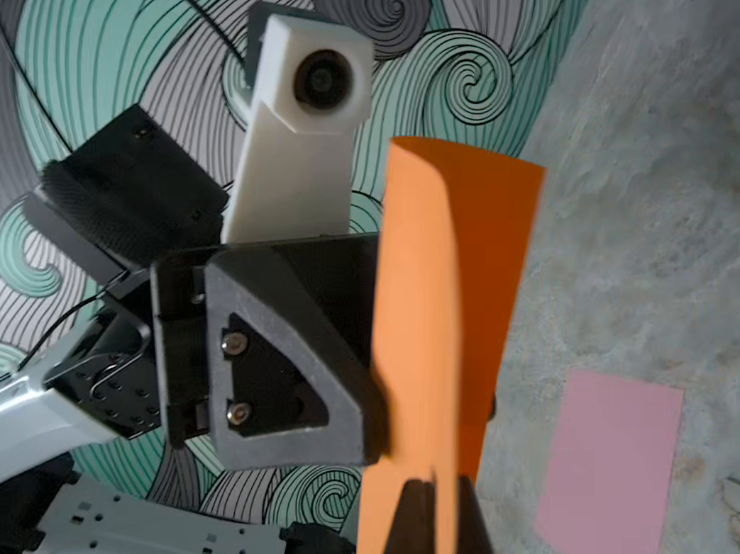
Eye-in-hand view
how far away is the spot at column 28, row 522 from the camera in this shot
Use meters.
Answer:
Maybe 0.438 m.
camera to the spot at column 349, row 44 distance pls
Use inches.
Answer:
About 7.0 in.
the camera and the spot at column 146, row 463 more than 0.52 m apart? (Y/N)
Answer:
Y
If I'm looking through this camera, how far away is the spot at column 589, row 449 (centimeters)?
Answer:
33.7 cm.
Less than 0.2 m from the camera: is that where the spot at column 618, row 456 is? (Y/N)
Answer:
N
